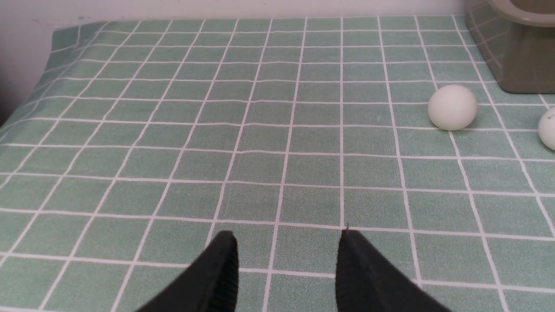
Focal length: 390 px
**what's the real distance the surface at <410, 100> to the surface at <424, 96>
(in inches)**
The surface at <424, 96> lies at a distance from the surface at <410, 100> of about 0.6 in.

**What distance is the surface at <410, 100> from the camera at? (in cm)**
The camera sees the surface at <410, 100> at a depth of 39.7 cm.

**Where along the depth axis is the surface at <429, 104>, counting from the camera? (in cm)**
The surface at <429, 104> is at a depth of 35.7 cm.

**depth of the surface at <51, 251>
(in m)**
Relative to the camera, the surface at <51, 251> sits at a depth of 0.287 m.

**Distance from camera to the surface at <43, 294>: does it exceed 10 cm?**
yes

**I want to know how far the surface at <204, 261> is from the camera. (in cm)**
Relative to the camera, the surface at <204, 261> sits at a depth of 9.4 cm.

